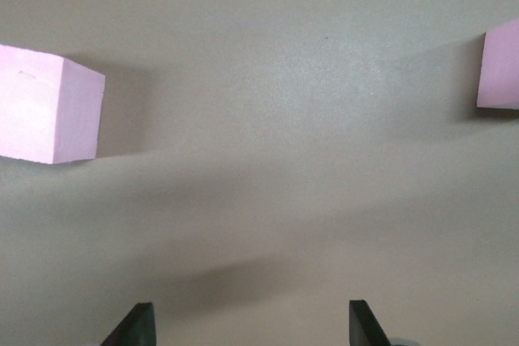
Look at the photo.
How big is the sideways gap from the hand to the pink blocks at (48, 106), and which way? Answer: 4.7 inches to the left
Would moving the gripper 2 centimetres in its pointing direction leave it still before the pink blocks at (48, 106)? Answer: Yep
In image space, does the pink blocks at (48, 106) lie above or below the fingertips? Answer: Above
